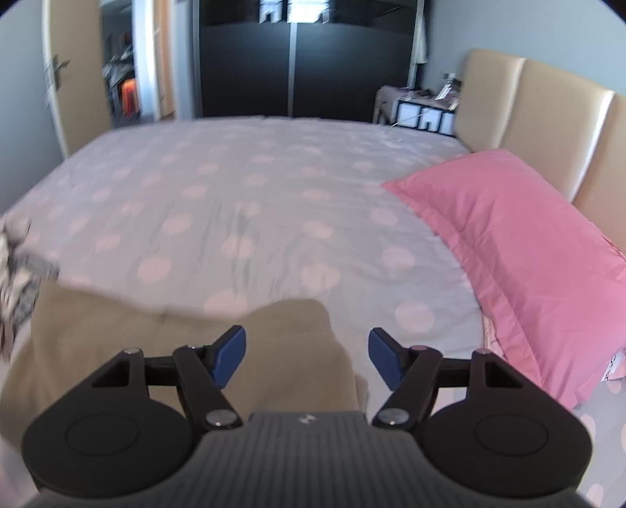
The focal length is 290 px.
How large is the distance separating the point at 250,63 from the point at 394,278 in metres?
2.09

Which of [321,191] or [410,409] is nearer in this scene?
[410,409]

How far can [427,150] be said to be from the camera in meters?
1.10

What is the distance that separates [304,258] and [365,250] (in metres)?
0.13

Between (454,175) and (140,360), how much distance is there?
76.1cm

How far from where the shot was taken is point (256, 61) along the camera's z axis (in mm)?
1817

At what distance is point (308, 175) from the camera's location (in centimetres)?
84.3

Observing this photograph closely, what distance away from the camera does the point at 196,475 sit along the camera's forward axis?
0.04m

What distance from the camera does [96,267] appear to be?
523mm

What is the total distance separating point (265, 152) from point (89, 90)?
1.99 metres

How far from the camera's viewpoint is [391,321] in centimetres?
47.9

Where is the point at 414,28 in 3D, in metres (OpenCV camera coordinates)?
(0.808, -1.775, 1.558)

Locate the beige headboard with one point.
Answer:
(548, 129)

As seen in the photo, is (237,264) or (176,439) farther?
(237,264)

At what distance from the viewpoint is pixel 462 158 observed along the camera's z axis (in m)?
0.69

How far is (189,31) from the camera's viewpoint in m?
1.58

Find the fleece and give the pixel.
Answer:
[297, 344]

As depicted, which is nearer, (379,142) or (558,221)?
(558,221)

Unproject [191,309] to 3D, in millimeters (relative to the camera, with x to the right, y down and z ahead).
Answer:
(-196, 76, 471)
